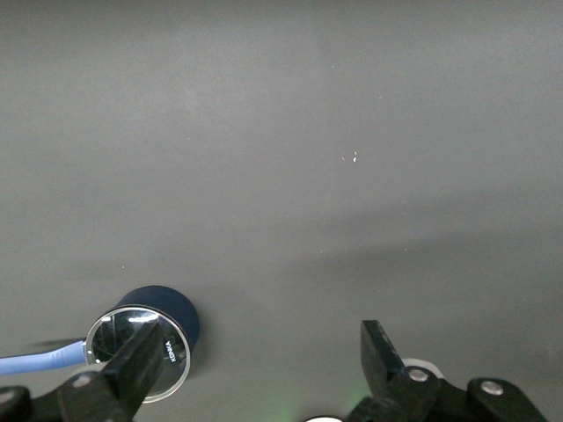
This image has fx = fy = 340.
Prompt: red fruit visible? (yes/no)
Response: No.

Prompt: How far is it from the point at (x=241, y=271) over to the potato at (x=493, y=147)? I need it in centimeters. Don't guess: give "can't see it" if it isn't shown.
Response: can't see it

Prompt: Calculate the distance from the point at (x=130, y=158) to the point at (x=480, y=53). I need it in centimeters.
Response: 58 centimeters

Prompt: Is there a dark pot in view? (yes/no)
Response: Yes.

